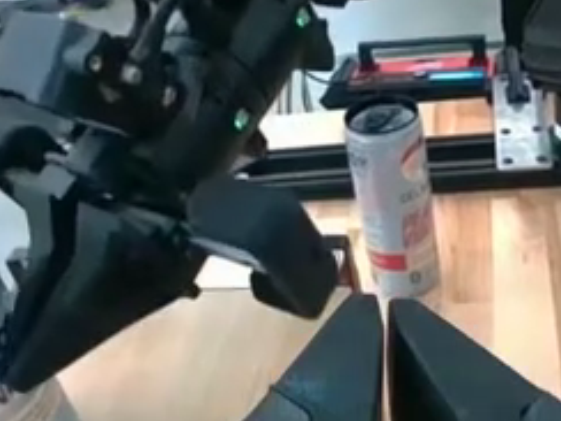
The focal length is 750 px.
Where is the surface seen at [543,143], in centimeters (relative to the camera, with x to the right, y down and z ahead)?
(24.9, -6.3, 69.2)

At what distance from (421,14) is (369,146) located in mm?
2666

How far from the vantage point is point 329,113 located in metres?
0.85

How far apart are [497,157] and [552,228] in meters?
0.10

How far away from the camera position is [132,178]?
30.3cm

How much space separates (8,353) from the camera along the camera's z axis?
291 millimetres

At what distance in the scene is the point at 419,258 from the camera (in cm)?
57.6

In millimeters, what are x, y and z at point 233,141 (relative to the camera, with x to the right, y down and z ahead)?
(-20, -30, 319)

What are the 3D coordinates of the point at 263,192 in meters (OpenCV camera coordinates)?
(-0.006, -0.007, 0.263)

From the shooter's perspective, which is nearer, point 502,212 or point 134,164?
point 134,164

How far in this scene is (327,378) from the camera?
77 millimetres

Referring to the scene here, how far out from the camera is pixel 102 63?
258mm

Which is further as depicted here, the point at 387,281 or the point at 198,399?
the point at 387,281

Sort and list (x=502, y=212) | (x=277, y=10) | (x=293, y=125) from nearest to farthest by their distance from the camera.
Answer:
(x=277, y=10) < (x=502, y=212) < (x=293, y=125)

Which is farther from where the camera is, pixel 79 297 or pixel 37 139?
pixel 37 139

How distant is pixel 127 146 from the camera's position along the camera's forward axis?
0.29m

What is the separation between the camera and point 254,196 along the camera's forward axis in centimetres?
26.3

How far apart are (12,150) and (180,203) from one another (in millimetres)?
97

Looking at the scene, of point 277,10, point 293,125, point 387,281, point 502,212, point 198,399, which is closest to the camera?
point 277,10

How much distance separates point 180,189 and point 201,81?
0.04 metres

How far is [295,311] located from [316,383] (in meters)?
0.22

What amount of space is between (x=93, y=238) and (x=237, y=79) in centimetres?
9.0

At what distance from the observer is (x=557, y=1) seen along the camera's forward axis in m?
0.57
